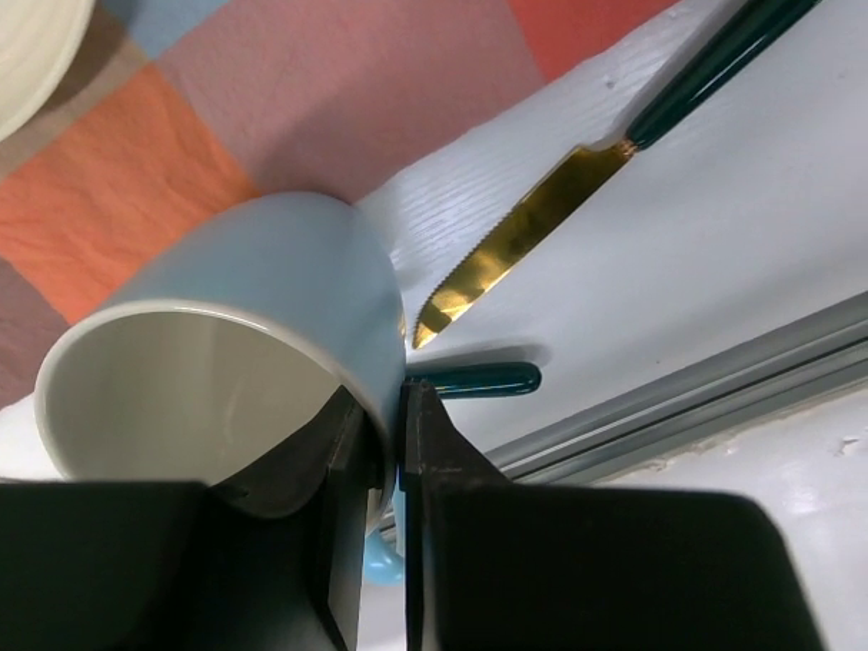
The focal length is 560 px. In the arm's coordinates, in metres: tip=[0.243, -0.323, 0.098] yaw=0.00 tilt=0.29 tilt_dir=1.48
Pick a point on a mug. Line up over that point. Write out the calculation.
Mug: at (240, 339)
Where the gripper would land: (387, 391)
Error right in the image ≈ -0.053 m
Error up in the image ≈ -0.016 m (measured in the arm's xy plane; from this camera angle, the point appears above the landing spot)
Image right, in the arm's axes = (cos(yaw), sin(yaw)) = (cos(0.00), sin(0.00)) = (1.000, 0.000)
Image up, in the arm's axes = (-sin(yaw), cos(yaw)) = (0.000, 1.000)
Move = error right · image right + error up · image up = -0.053 · (1.000, 0.000) + (-0.016) · (0.000, 1.000) = (-0.053, -0.016) m
New position = tip + move = (0.243, -0.323) + (-0.053, -0.016) = (0.190, -0.339) m
Length of the move = √((-0.053)² + (-0.016)²) = 0.055 m
Lined up before moving (within 0.02 m)? 0.055 ≥ 0.02, so no
